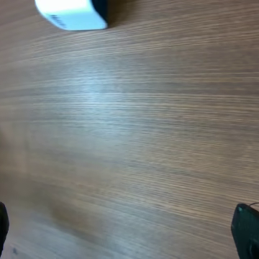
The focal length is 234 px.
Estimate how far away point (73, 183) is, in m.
0.38
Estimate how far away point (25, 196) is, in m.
0.43
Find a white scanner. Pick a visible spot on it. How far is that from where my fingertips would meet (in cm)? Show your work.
Where the fingertips would meet: at (119, 214), depth ≈ 9.5 cm
White scanner: at (72, 13), depth ≈ 29.9 cm
Forward = object depth - fingertip depth = 29.9 - 9.5 = 20.4 cm
Right of the fingertips ≈ -6.1 cm
Down from the fingertips ≈ -18.4 cm
Distance = sqrt(forward^2 + right^2 + down^2) = sqrt(20.4^2 + (-6.1)^2 + (-18.4)^2) = 28.1 cm
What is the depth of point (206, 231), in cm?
27.9
